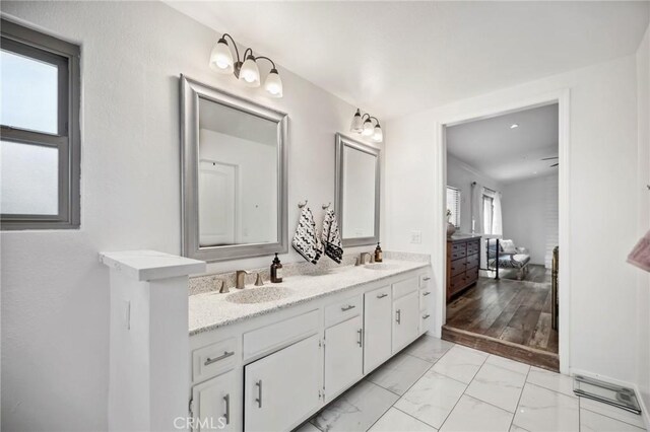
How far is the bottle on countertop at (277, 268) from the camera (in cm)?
192.7
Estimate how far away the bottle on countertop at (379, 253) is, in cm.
291.0
